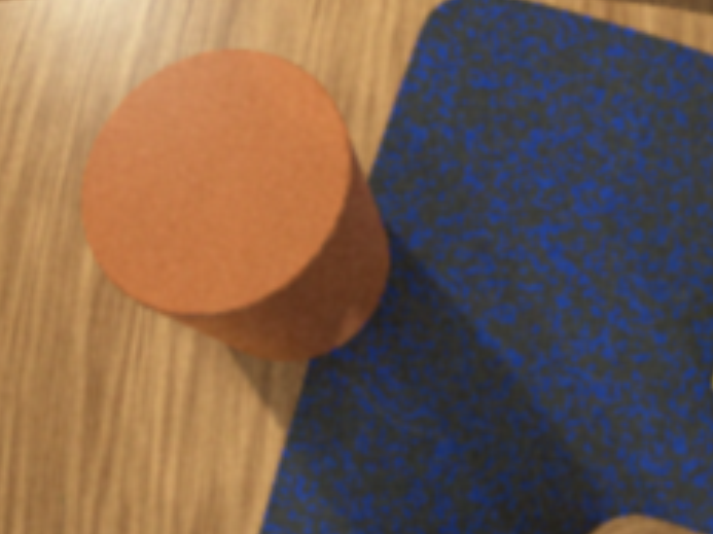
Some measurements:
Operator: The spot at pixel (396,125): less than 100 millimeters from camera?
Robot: No
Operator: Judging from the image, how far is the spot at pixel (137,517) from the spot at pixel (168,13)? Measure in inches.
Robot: 5.6
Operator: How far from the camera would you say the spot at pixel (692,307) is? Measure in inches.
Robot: 6.9
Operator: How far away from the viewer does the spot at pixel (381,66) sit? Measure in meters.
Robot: 0.204
